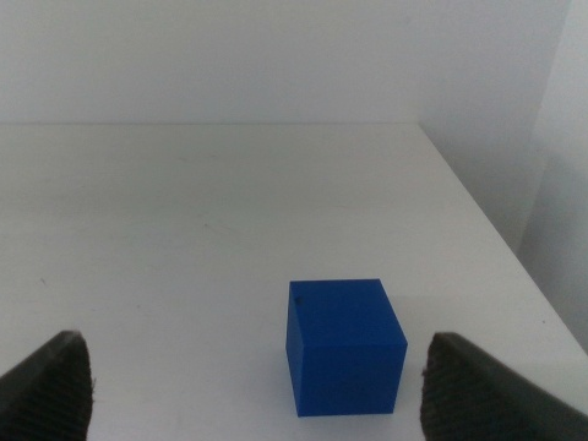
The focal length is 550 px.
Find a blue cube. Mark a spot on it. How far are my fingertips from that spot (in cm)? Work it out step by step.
Where the fingertips would meet: pixel (256, 372), depth ~ 11.9 cm
Blue cube: pixel (346, 347), depth ~ 25.7 cm
Ahead = object depth - fingertip depth = 25.7 - 11.9 = 13.8 cm
Right of the fingertips ~ 5.0 cm
Down from the fingertips ~ 2.5 cm
Total distance = sqrt(ahead**2 + right**2 + down**2) = sqrt(13.8**2 + 5.0**2 + 2.5**2) = 14.9 cm
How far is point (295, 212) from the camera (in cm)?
46.2
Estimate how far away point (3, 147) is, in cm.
58.1
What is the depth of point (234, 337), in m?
0.34
